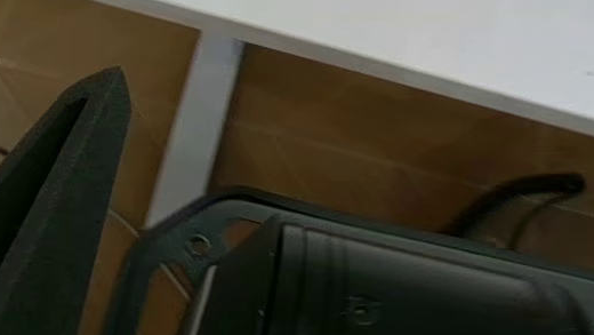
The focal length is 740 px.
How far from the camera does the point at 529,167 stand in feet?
3.29

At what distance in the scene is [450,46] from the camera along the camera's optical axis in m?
0.32

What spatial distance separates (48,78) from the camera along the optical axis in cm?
96.5

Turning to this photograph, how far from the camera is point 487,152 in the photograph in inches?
39.46

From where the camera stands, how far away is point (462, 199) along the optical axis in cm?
98.5

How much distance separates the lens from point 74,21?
0.99 metres

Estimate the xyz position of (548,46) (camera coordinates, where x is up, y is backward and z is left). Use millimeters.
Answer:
(55, -324, -115)

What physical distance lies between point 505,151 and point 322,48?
747 millimetres

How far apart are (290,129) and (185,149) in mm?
139

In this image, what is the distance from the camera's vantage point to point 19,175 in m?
0.10

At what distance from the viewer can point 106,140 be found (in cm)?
10.9

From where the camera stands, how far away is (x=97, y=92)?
0.11m

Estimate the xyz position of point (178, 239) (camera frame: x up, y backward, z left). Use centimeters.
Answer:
(-2.8, -29.8, 4.6)

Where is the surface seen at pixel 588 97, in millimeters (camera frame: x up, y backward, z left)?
(31, -320, -131)
